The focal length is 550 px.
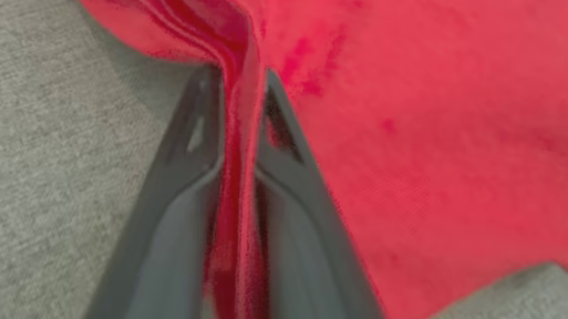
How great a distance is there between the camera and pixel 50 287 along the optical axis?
114mm

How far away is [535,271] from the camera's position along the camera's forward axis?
0.15m

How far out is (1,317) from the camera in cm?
11.0

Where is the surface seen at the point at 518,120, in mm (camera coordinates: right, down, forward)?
(56, -10, 137)

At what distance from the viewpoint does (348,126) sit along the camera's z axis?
0.421 ft

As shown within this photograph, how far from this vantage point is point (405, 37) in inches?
5.41

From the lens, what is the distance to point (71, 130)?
0.12 meters

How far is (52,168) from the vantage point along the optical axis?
0.12 m

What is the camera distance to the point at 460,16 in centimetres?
14.1

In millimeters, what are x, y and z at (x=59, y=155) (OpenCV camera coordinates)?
(-51, -1, 121)

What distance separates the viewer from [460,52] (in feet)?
0.45

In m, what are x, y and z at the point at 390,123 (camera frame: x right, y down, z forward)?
(0.025, -0.009, 0.131)
